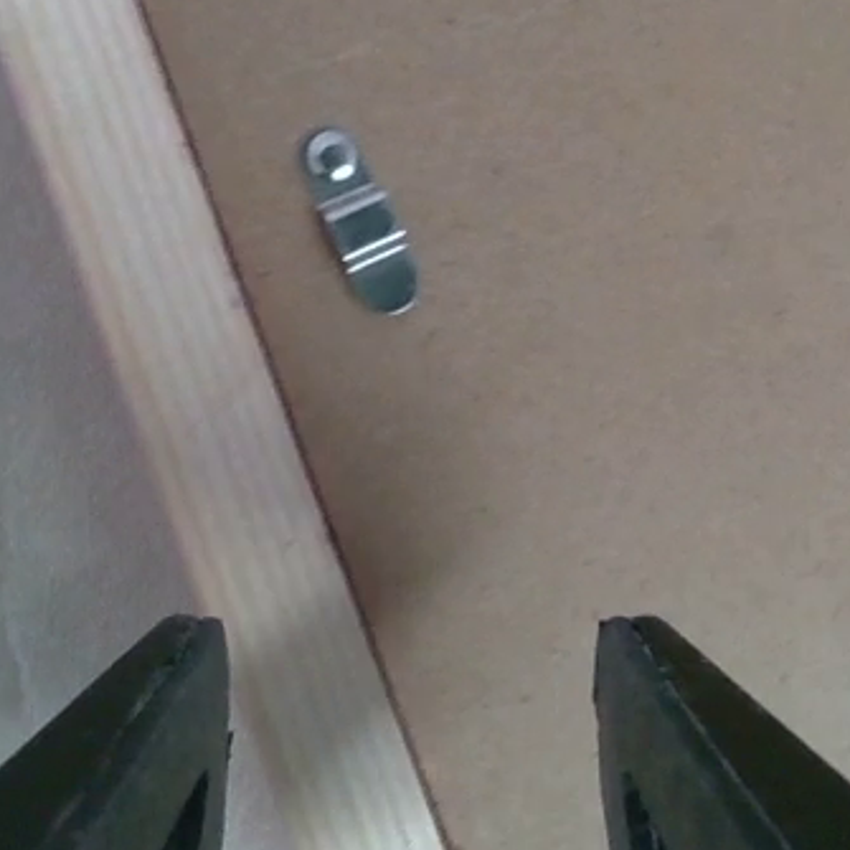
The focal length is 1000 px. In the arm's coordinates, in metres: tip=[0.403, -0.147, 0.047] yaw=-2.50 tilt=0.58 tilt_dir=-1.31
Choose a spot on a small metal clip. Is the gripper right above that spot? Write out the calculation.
Small metal clip: pixel (364, 222)
Going straight down, the gripper lands at: (373, 633)
Error right in the image ≈ 0.001 m
Error up in the image ≈ 0.049 m
Image right, in the arm's axes = (cos(yaw), sin(yaw)) = (cos(-2.50), sin(-2.50)) = (-0.801, -0.598)
Image up, in the arm's axes = (-sin(yaw), cos(yaw)) = (0.598, -0.801)
Move = error right * image right + error up * image up = 0.001 * (-0.801, -0.598) + 0.049 * (0.598, -0.801) = (0.029, -0.040) m
New position = tip + move = (0.403, -0.147) + (0.029, -0.040) = (0.432, -0.187) m
Length of the move = sqrt(0.029^2 + (-0.040)^2) = 0.049 m
Lined up (within 0.02 m)? 0.049 >= 0.02, so no
